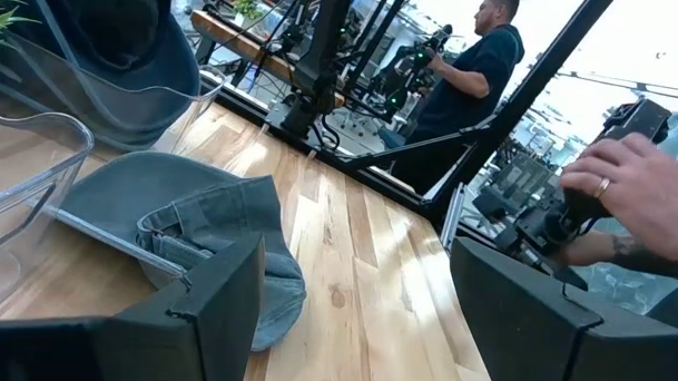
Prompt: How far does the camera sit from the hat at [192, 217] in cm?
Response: 33.1

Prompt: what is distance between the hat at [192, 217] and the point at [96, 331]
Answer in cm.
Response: 31.4

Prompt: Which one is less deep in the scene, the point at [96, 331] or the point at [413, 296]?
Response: point at [96, 331]

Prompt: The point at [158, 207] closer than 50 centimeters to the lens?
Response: yes

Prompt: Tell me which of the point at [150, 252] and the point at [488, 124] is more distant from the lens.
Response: point at [488, 124]

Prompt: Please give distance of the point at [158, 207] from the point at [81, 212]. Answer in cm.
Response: 6.0

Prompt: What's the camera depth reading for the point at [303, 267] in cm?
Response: 41.5

